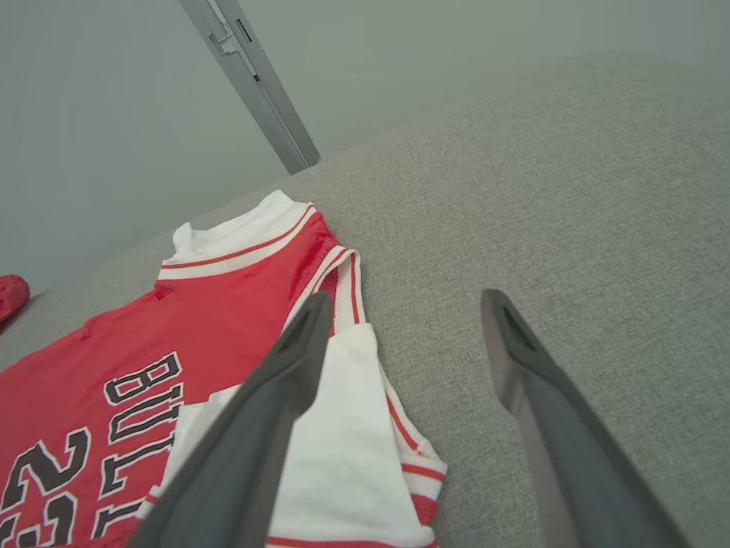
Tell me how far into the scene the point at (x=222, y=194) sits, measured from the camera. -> Somewhere near 28.9 inches.
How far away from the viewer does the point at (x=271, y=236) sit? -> I'd estimate 12.6 inches.
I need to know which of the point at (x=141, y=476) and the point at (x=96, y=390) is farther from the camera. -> The point at (x=96, y=390) is more distant.
